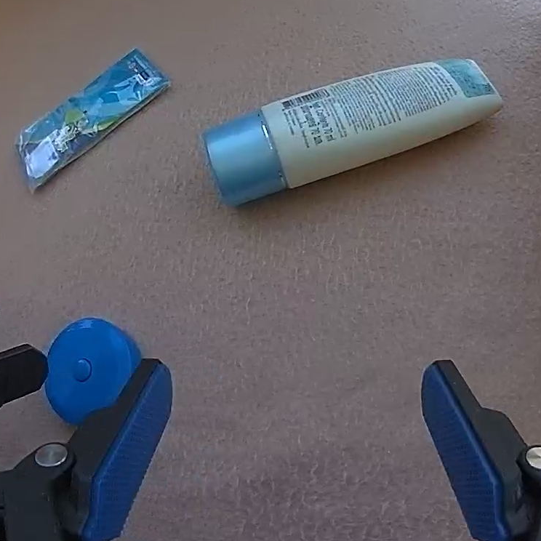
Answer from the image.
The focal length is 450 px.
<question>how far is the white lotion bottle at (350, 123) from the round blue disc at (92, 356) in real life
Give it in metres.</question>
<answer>about 0.151 m</answer>
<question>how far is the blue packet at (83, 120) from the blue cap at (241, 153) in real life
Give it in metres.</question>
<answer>about 0.131 m</answer>
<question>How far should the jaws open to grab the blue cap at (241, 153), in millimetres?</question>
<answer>about 29 mm</answer>
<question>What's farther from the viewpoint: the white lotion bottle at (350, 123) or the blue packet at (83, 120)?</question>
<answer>the blue packet</answer>
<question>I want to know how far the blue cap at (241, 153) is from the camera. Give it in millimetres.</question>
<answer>about 190 mm</answer>
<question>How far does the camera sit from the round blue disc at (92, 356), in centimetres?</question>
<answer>about 17.7 cm</answer>
